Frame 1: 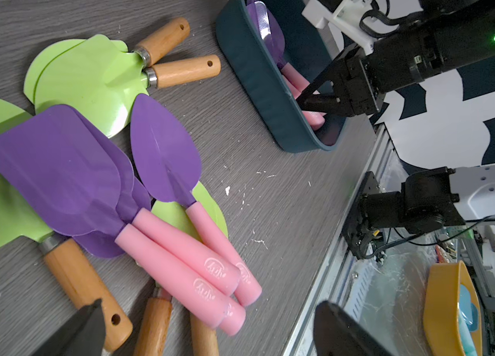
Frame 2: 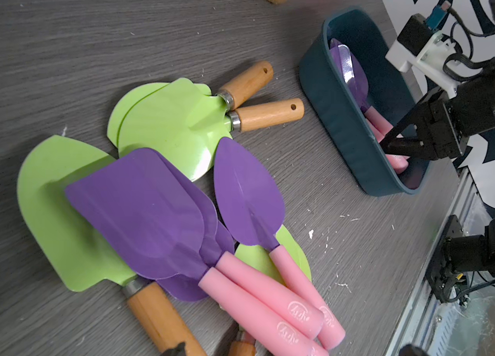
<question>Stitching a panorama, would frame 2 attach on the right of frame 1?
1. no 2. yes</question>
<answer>1</answer>
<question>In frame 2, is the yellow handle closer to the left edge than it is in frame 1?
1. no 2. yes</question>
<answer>1</answer>
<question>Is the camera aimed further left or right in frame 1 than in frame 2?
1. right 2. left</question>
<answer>1</answer>
